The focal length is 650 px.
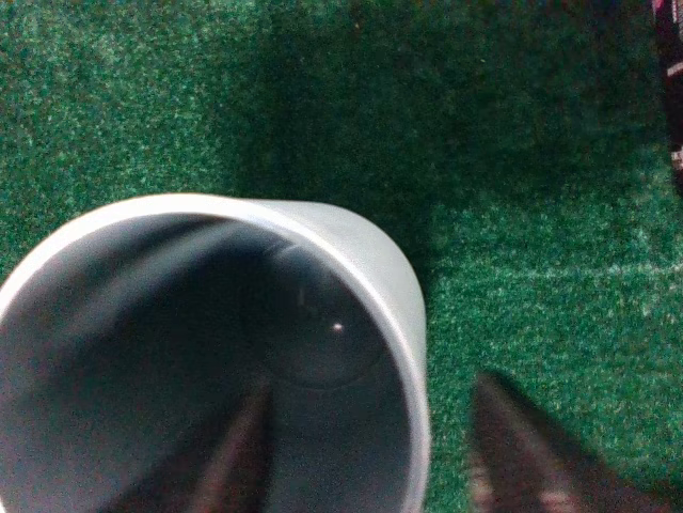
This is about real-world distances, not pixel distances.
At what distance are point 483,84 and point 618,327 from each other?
0.267ft

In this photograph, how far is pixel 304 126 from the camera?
0.652ft

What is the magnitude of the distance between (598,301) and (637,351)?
0.72 inches

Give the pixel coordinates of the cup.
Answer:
(352, 229)

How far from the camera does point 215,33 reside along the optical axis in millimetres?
200

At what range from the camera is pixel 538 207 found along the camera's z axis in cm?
19.2

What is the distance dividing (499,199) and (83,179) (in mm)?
131

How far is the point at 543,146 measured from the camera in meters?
0.190

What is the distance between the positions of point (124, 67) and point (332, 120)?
0.221 ft

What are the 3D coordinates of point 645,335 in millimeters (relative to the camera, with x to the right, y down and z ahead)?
(89, 24, 192)

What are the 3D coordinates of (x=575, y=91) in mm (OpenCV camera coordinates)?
(67, -46, 188)

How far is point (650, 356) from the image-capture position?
192mm

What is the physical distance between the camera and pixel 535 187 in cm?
19.2

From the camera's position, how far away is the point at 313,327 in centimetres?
20.3

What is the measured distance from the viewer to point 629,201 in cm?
18.9
